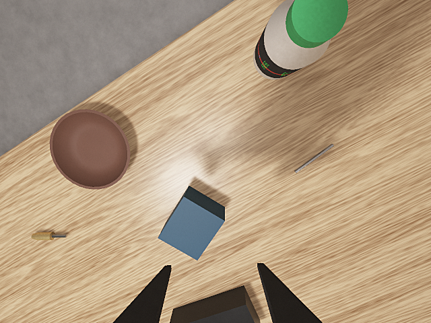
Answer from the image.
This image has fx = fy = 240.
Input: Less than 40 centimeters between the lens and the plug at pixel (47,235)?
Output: yes
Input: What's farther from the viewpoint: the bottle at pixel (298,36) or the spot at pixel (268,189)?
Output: the spot at pixel (268,189)
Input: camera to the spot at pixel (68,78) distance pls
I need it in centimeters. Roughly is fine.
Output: 117 centimeters
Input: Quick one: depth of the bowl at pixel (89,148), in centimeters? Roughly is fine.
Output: 27 centimeters
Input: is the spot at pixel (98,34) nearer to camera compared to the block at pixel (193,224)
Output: no
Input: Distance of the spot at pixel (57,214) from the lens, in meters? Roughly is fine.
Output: 0.29 meters
